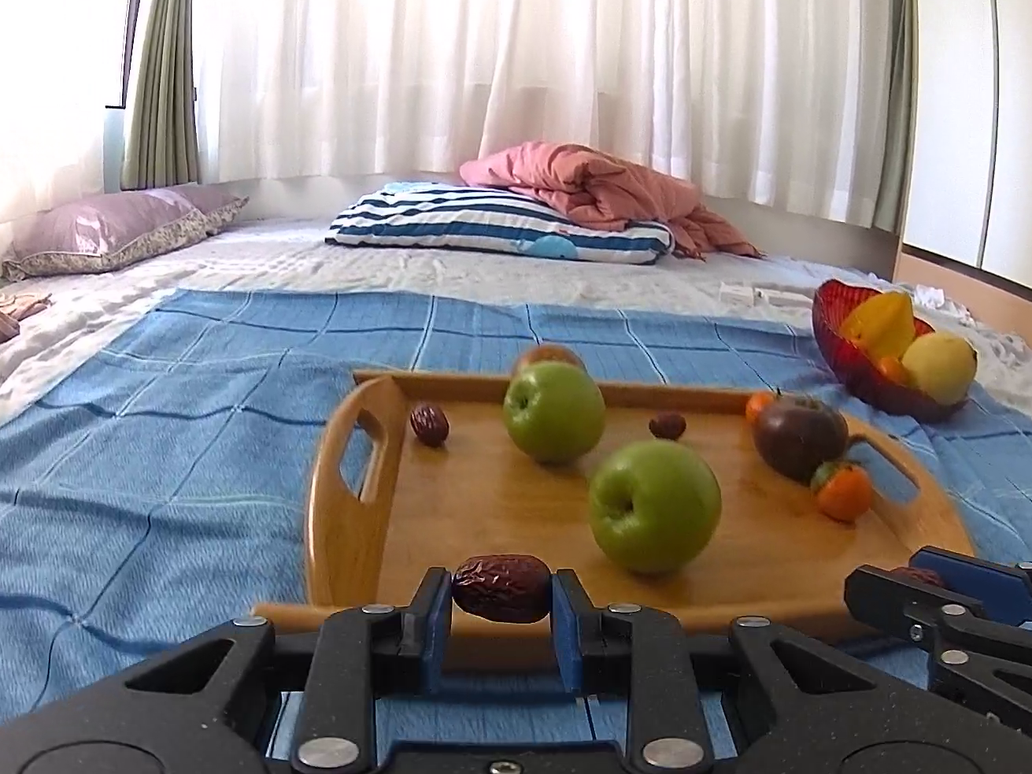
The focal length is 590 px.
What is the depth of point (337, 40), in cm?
135.7
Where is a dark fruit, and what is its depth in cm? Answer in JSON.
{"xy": [504, 589], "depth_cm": 14.7}
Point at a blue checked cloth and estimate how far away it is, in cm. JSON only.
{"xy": [123, 517], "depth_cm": 26.9}
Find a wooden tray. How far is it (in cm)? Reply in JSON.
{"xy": [474, 496], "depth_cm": 31.4}
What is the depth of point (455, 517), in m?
0.297
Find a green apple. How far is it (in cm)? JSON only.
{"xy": [653, 493], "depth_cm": 24.0}
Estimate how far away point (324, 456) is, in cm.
27.3
